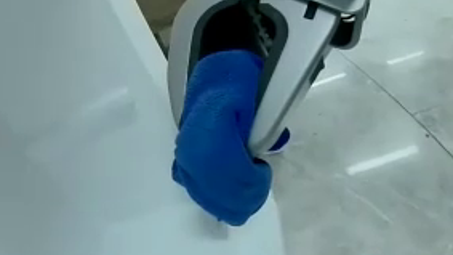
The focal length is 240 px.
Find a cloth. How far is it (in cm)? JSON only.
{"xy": [213, 164], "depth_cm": 12.2}
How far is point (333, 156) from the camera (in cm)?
35.9
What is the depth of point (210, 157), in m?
0.121
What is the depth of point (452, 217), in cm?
22.8
